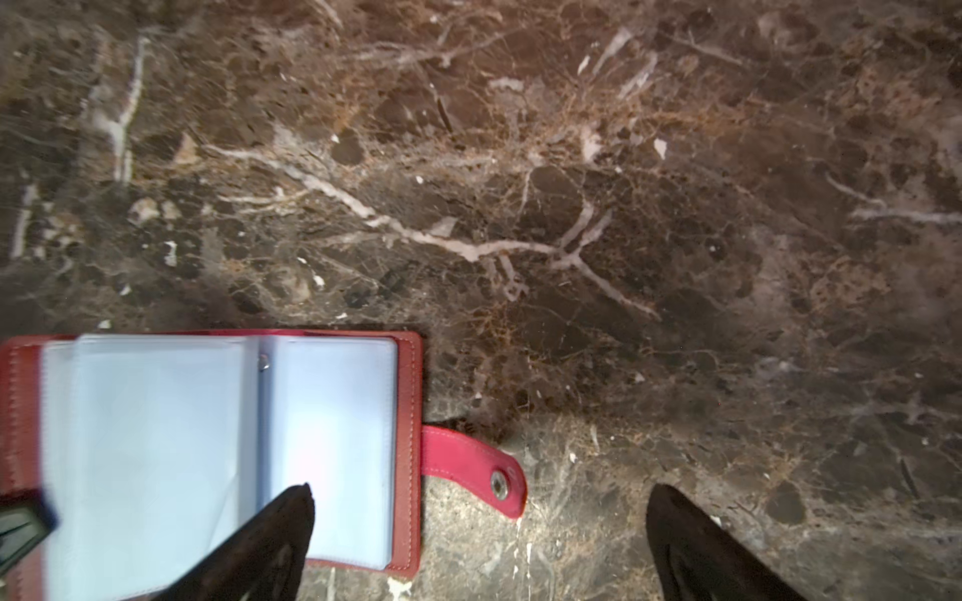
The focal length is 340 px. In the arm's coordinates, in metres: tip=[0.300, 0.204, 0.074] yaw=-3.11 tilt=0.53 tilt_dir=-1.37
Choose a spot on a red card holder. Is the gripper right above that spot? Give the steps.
Red card holder: pixel (436, 452)
Going straight down, the gripper lands at: (487, 452)
Error right in the picture ≈ -0.024 m
Error up in the picture ≈ -0.005 m
Picture right, in the arm's axes = (cos(yaw), sin(yaw)) = (cos(-3.11), sin(-3.11)) = (-1.000, -0.032)
Picture up, in the arm's axes = (-sin(yaw), cos(yaw)) = (0.032, -1.000)
Move = error right × picture right + error up × picture up = -0.024 × (-1.000, -0.032) + (-0.005) × (0.032, -1.000) = (0.024, 0.006) m
Target = tip + move = (0.300, 0.204) + (0.024, 0.006) = (0.324, 0.210) m
Distance to move = √(0.024² + 0.006²) = 0.025 m
Lined up (within 0.02 m)? 0.025 ≥ 0.02, so no
